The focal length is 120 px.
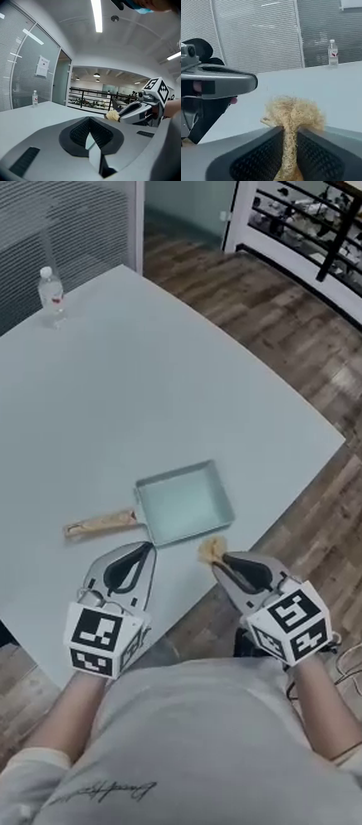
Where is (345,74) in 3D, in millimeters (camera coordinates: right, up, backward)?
(457, 87, -693)

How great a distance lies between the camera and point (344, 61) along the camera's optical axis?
4.284 feet

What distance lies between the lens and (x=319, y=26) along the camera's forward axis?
1186 millimetres

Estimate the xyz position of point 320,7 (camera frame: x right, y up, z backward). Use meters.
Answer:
(0.505, 0.879, -1.083)

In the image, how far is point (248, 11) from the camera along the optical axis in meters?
1.272

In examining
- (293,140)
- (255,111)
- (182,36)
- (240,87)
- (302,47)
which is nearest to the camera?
(293,140)

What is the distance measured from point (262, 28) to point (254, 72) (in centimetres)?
56.4

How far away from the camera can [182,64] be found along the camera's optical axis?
0.157m

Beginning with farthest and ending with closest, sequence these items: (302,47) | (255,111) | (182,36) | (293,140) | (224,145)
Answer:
1. (182,36)
2. (302,47)
3. (255,111)
4. (293,140)
5. (224,145)

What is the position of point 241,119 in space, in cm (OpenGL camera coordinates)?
(-12.7, -12.4, -54.3)

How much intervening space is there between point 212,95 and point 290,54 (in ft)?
4.461

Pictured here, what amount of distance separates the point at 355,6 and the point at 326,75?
3.294 ft

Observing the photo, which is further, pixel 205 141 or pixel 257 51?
pixel 257 51

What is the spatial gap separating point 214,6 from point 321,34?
53.92 inches

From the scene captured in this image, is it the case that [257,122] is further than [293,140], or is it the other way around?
[257,122]

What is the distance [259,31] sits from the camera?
1.360 m

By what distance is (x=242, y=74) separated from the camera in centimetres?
15.9

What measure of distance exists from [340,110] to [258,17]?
1.311m

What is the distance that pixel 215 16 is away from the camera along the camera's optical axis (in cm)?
138.1

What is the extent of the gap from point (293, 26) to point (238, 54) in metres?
0.771

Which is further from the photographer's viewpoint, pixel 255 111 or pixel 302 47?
pixel 302 47

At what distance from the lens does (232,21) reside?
1373 mm

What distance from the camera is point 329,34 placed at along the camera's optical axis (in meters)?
1.203
